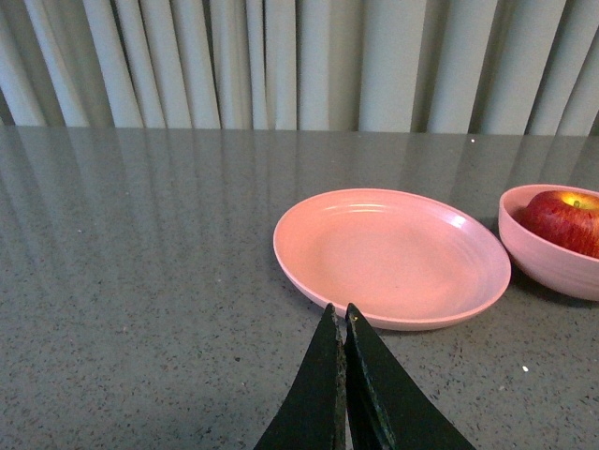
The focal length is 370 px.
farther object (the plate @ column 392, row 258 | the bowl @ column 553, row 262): the plate
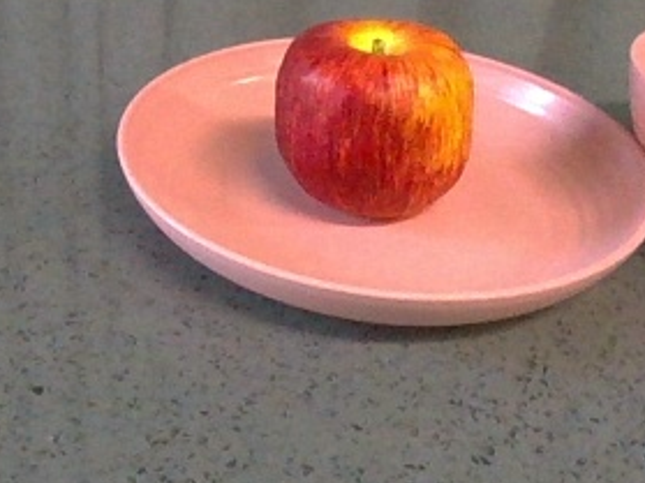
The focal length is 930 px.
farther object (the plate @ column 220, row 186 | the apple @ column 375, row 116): the plate
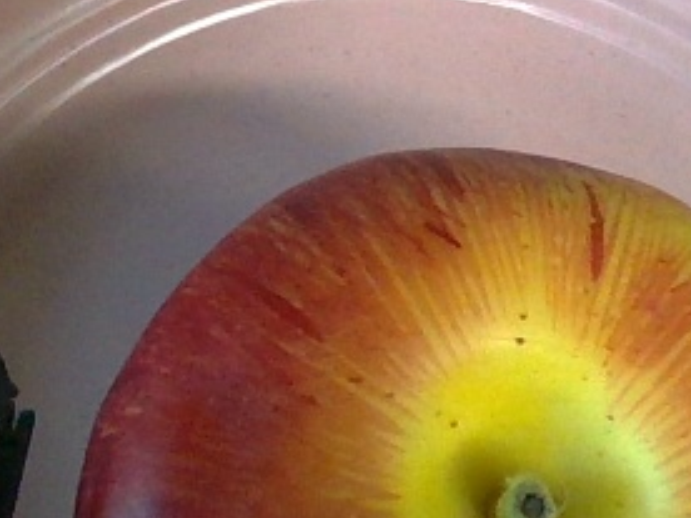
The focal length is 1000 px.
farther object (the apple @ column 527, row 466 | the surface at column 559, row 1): the surface at column 559, row 1
